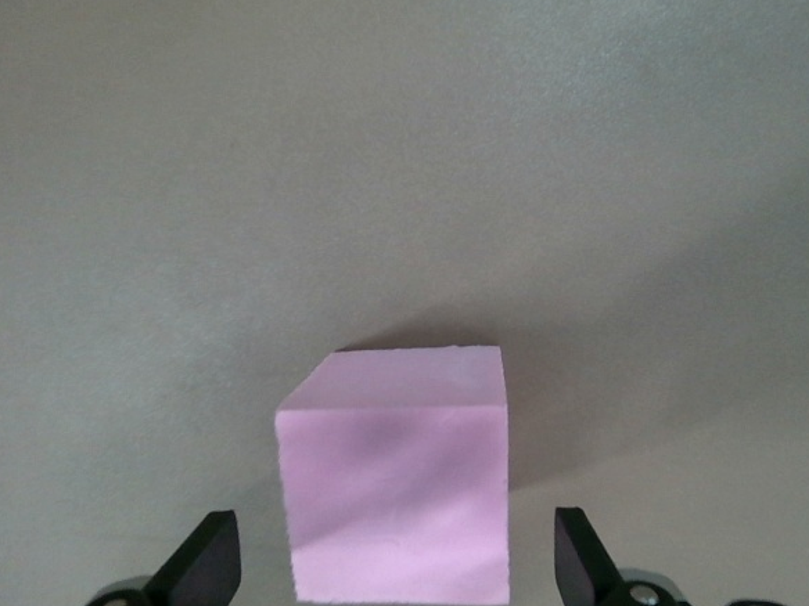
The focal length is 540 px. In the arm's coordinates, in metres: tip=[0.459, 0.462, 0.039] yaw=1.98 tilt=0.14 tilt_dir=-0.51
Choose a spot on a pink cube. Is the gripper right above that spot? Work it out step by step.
Pink cube: pixel (398, 475)
Going straight down, the gripper lands at: (397, 519)
Offset right in the image ≈ 0.004 m
Offset up in the image ≈ 0.027 m
Image right, in the arm's axes = (cos(yaw), sin(yaw)) = (cos(1.98), sin(1.98)) = (-0.398, 0.917)
Image up, in the arm's axes = (-sin(yaw), cos(yaw)) = (-0.917, -0.398)
Move = offset right · image right + offset up · image up = 0.004 · (-0.398, 0.917) + 0.027 · (-0.917, -0.398) = (-0.026, -0.007) m
New position = tip + move = (0.459, 0.462) + (-0.026, -0.007) = (0.433, 0.455) m
Length of the move = √((-0.026)² + (-0.007)²) = 0.027 m
Lined up (within 0.02 m)? 0.027 ≥ 0.02, so no
